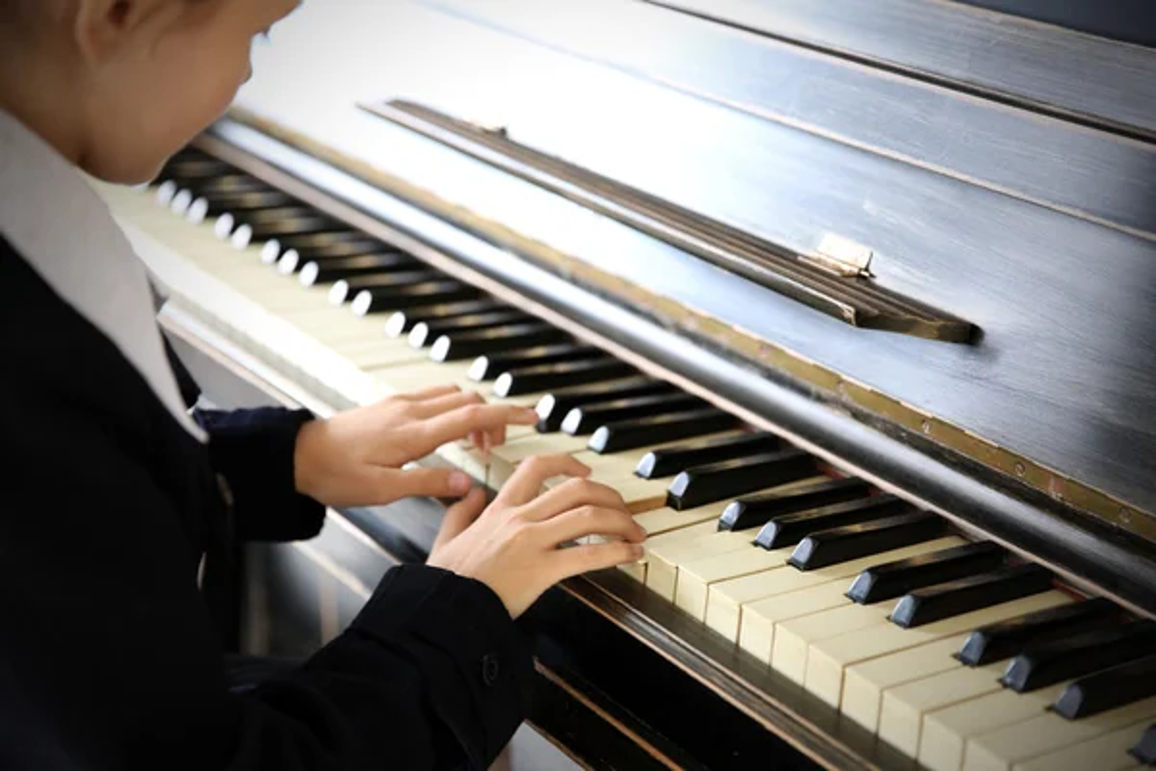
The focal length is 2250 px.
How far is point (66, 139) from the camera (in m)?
1.026
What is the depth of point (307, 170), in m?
1.681
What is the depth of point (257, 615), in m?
1.599
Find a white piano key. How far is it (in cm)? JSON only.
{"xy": [902, 638], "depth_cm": 107.4}
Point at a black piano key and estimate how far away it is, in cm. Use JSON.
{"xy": [925, 571], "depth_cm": 112.4}
